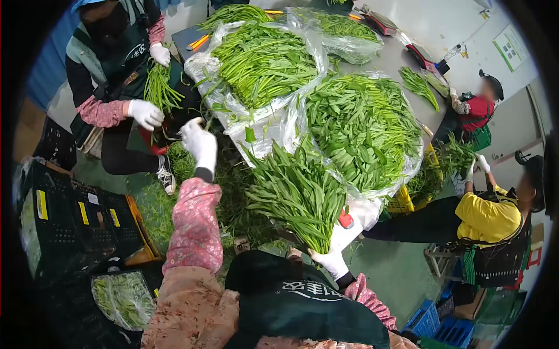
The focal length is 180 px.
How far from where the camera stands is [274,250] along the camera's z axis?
117.6 centimetres

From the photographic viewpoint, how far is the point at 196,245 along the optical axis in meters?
0.271

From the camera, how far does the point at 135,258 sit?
76.9cm

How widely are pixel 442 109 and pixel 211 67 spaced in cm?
151.3

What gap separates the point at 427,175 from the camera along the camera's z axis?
37.41 inches

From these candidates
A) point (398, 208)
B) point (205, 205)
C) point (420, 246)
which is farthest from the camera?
point (420, 246)

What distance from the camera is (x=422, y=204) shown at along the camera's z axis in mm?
924

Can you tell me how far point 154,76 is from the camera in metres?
0.512

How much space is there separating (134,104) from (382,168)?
0.871m

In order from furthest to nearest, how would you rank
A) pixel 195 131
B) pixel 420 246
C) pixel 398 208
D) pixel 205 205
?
pixel 420 246 > pixel 398 208 > pixel 195 131 > pixel 205 205

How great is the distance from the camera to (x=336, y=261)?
408mm

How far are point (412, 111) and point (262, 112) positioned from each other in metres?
0.739

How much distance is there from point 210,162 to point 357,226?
472 mm

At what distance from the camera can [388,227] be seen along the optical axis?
1030 millimetres

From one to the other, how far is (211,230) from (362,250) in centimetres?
138.6

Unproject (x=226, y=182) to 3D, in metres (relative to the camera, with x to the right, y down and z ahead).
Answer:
(-0.342, 0.045, 1.007)

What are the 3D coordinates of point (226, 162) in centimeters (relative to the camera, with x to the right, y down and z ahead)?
(-34.6, -7.1, 102.7)

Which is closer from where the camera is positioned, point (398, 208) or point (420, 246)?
point (398, 208)

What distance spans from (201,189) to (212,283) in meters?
0.181

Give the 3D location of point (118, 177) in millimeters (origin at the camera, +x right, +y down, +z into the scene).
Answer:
(-1237, 21, 897)

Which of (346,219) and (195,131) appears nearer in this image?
(195,131)

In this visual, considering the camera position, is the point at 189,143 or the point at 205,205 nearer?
the point at 205,205

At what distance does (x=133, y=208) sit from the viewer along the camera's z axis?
2.961ft
